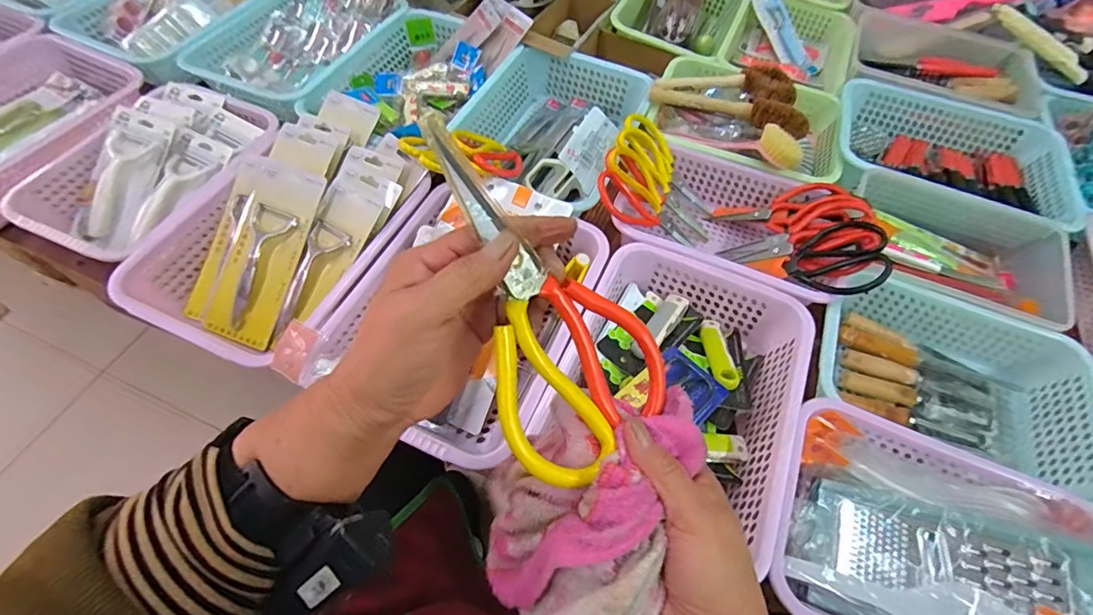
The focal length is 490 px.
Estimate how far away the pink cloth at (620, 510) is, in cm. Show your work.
Edges: (558, 398), (558, 614)
True size across the view ≈ 12.4 cm
Size in the image = 614 - 398 = 216 px
Depth = focal length * true size / size in the image = 490 * 12.4 / 216 = 28.1 cm
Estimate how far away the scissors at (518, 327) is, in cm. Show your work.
Edges: (440, 113), (542, 481)
True size across the view ≈ 20.8 cm
Size in the image = sqrt((542 - 440)^2 + (481 - 113)^2) = 382 px
Depth = focal length * true size / size in the image = 490 * 20.8 / 382 = 26.7 cm
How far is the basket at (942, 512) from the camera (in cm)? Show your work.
Edges: (783, 506), (1092, 506)
True size across the view ≈ 29.1 cm
Size in the image = 1092 - 783 = 309 px
Depth = focal length * true size / size in the image = 490 * 29.1 / 309 = 46.1 cm
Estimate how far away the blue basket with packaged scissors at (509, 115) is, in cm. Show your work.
Edges: (462, 107), (598, 200)
True size across the view ≈ 27.0 cm
Size in the image = sqrt((598 - 462)^2 + (200 - 107)^2) = 165 px
Depth = focal length * true size / size in the image = 490 * 27.0 / 165 = 80.2 cm
